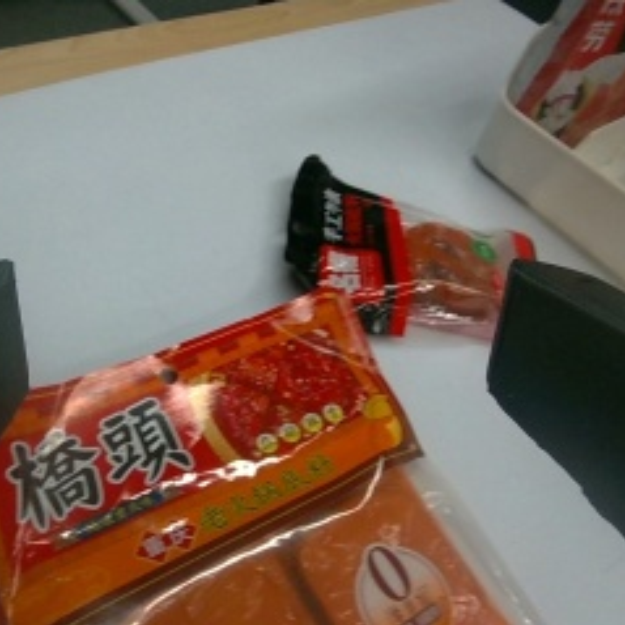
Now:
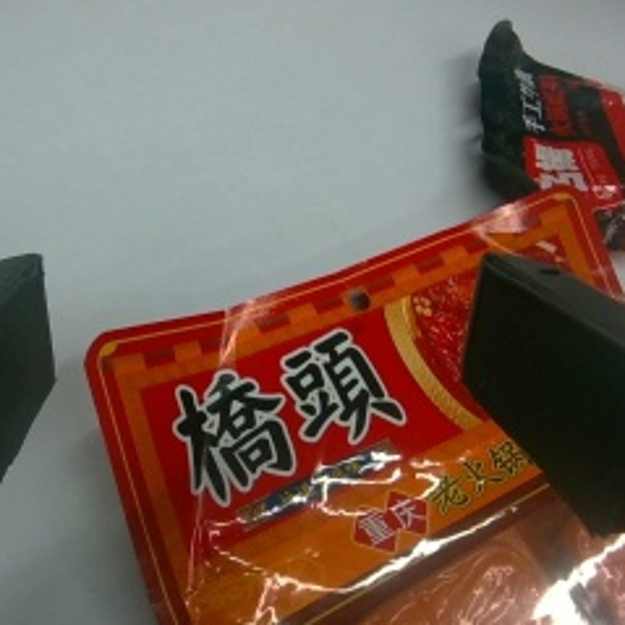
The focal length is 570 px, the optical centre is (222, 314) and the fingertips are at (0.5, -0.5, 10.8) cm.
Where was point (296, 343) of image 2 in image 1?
[114, 409]
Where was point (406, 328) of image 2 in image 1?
[203, 396]
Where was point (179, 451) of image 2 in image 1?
[10, 490]
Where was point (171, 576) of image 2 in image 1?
out of view
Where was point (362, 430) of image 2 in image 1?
[157, 474]
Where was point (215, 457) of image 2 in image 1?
[40, 495]
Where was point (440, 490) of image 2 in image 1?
[208, 517]
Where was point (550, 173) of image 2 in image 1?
[337, 275]
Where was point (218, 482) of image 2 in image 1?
[40, 514]
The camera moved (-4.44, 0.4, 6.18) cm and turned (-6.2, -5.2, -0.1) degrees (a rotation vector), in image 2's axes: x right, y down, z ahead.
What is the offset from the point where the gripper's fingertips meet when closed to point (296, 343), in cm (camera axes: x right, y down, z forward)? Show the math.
Same point in image 1: (114, 409)
Lens distortion: small
Without the rotation = (114, 409) rotated by (6.2, 5.2, 0.1) degrees = (168, 346)
Disparity in x = 168 - 296 = -128 px
Pixels from centre = 168 - 222 = -54 px
Depth = (focal length · move right - pixels from centre · move ahead) / disparity = (570 · (-4.44) - (-54) · 6.18) / (-128) = (-2530.8 - (-333.72)) / (-128) = -2197.08 / (-128) = 17.2 cm
Right of the camera = (x - centre x) · depth / focal length = (296 - 222) · 17.2 / 570 = 2.2 cm
Down from the camera = (y - centre y) · depth / focal length = (343 - 314) · 17.2 / 570 = 0.9 cm
From the fingertips = (right, down, depth) - fingertips = (2.2, 0.9, 17.2) - (0.5, -0.5, 10.8) = (1.7, 1.4, 6.4) cm
Would closing now pinch that exact spot? no
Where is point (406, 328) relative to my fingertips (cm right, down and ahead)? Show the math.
Same point in image 1: (203, 396)
Lens distortion: small
Without the rotation = (203, 396) rotated by (6.2, 5.2, 0.1) degrees = (255, 334)
Disparity in x = 255 - 406 = -151 px
Pixels from centre = 255 - 222 = 33 px
Depth = (focal length · move right - pixels from centre · move ahead) / disparity = (570 · (-4.44) - 33 · 6.18) / (-151) = (-2530.8 - 203.94) / (-151) = -2734.74 / (-151) = 18.1 cm
Right of the camera = (x - centre x) · depth / focal length = (406 - 222) · 18.1 / 570 = 5.8 cm
Down from the camera = (y - centre y) · depth / focal length = (328 - 314) · 18.1 / 570 = 0.4 cm
From the fingertips = (right, down, depth) - fingertips = (5.8, 0.4, 18.1) - (0.5, -0.5, 10.8) = (5.3, 0.9, 7.3) cm
Would closing now pinch that exact spot? no
